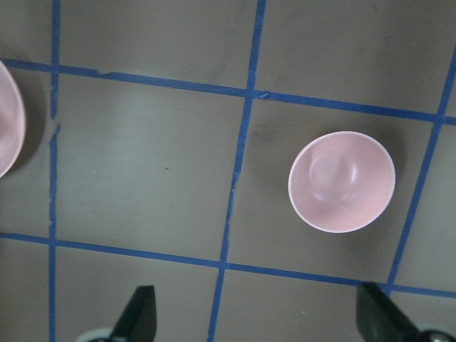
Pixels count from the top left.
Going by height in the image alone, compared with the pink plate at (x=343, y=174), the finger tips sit lower.
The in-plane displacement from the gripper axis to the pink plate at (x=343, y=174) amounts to 13.1 cm to the right and 2.6 cm up.
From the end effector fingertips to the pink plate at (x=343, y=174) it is 30.1 cm.
